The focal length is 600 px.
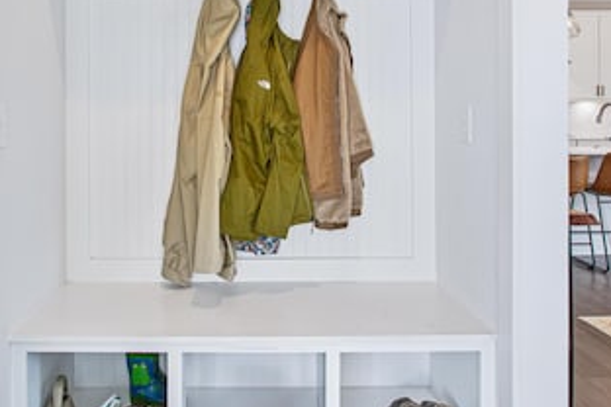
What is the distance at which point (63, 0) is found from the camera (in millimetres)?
2015

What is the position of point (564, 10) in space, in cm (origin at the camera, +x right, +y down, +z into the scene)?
(65, -49, 153)

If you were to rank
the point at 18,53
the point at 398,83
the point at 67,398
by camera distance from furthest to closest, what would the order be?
the point at 398,83 > the point at 67,398 > the point at 18,53

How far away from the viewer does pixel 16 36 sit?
1565mm

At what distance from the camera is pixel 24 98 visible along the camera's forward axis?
1.65 meters

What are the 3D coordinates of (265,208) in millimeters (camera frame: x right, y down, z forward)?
(-132, 9, 1924)

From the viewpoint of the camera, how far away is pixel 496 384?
71.0 inches

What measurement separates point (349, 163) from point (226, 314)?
2.08 feet

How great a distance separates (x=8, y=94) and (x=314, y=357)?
1412mm

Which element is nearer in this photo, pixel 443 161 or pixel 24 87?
pixel 24 87

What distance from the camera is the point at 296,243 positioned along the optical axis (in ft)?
7.60

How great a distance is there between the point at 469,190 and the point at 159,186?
3.58ft

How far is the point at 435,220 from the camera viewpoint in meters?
2.32

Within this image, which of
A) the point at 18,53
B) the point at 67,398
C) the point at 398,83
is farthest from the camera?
the point at 398,83

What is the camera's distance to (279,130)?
1.94 metres

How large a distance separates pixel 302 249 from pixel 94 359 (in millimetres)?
853

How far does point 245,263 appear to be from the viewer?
2.29 meters

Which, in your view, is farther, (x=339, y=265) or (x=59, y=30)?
(x=339, y=265)

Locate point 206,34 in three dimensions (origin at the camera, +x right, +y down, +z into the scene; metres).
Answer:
(-0.34, -0.58, 1.97)

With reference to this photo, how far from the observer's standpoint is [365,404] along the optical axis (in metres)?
2.24

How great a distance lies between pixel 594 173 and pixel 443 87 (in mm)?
2897

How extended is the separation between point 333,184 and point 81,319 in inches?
35.2

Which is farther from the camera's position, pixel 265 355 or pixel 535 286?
pixel 265 355
